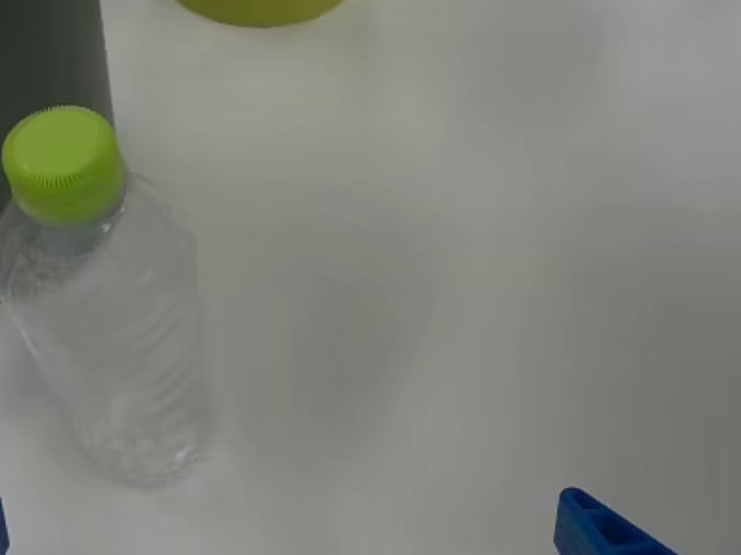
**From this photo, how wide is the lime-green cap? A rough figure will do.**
about 3 cm

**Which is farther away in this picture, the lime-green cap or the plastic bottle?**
the plastic bottle

